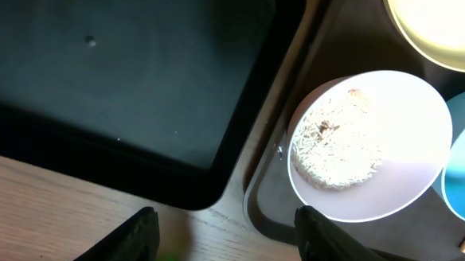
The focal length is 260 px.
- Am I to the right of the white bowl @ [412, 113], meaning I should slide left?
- No
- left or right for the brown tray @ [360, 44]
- Right, no doubt.
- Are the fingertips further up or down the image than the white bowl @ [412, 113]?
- The fingertips are further down in the image.
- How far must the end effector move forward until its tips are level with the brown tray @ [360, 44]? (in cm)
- That'd be 14.5 centimetres.
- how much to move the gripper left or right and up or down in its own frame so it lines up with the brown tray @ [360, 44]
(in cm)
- Move 11.0 centimetres right and 4.2 centimetres up.
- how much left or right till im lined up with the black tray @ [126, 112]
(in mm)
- Maybe 83 millimetres left.
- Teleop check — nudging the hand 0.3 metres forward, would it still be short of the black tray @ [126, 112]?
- No
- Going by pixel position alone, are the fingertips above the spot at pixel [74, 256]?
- Yes.
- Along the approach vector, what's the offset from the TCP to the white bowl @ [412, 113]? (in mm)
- Roughly 118 millimetres ahead of the tips.
